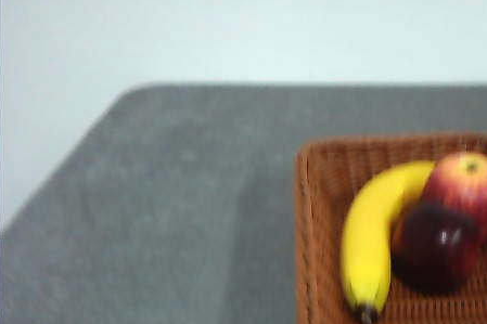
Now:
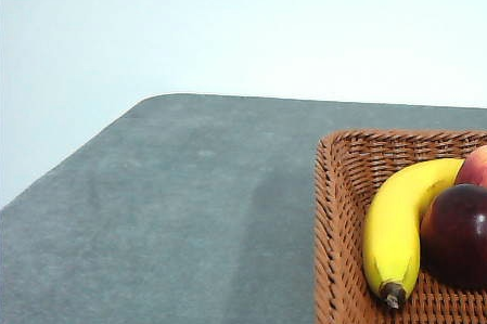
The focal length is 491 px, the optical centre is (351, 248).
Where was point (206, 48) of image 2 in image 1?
[180, 39]
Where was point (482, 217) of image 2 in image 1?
[445, 236]
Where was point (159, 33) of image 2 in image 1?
[132, 27]
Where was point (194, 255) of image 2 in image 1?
[187, 270]
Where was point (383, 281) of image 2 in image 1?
[357, 300]
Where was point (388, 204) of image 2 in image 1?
[361, 218]
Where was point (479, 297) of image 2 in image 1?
[446, 300]
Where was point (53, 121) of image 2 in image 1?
[35, 119]
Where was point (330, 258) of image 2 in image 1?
[308, 286]
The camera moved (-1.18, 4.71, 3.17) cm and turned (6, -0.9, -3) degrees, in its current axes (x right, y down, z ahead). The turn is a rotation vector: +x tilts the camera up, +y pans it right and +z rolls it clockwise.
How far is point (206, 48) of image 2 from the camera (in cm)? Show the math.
In image 1: (180, 39)
Lens distortion: small
Corrected for the turn = (180, 39) rotated by (-6, 0.9, 3) degrees = (204, 90)
Disparity in y = 90 − 48 = 42 px
Pixels from centre = 90 − 248 = -158 px
Depth = (focal length × move down − pixels from centre × move ahead) / disparity = (491 × 4.71 − (-158) × 3.17) / 42 = (2312.61 − (-500.86)) / 42 = 2813.47 / 42 = 67.0 cm
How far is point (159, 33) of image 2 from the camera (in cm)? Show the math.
In image 1: (132, 27)
Lens distortion: small
Corrected for the turn = (132, 27) rotated by (-6, 0.9, 3) degrees = (160, 77)
Disparity in y = 77 − 33 = 44 px
Pixels from centre = 77 − 248 = -171 px
Depth = (focal length × move down − pixels from centre × move ahead) / disparity = (491 × 4.71 − (-171) × 3.17) / 44 = (2312.61 − (-542.07)) / 44 = 2854.68 / 44 = 64.9 cm
